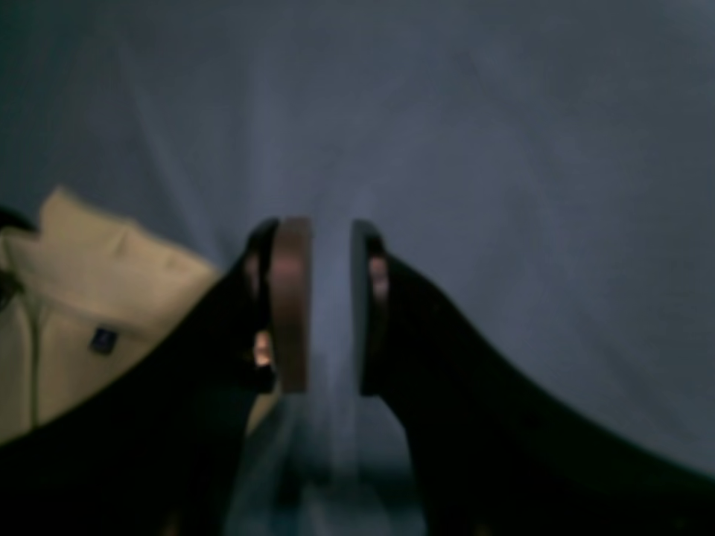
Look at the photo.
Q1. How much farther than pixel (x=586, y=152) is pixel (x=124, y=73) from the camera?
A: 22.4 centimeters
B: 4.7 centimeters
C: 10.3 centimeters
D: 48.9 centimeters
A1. C

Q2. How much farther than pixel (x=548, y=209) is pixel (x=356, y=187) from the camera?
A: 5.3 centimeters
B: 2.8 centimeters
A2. B

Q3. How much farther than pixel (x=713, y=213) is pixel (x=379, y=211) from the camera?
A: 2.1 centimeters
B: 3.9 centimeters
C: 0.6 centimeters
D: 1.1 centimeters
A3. B

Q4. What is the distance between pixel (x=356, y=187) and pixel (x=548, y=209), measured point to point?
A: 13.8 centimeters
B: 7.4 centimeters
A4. B

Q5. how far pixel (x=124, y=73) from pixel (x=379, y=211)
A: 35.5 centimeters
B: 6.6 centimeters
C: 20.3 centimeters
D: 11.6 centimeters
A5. C

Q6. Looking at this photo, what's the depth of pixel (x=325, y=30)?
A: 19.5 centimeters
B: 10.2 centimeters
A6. A

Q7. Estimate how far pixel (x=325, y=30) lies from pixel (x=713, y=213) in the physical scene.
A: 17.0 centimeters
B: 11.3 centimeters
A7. A

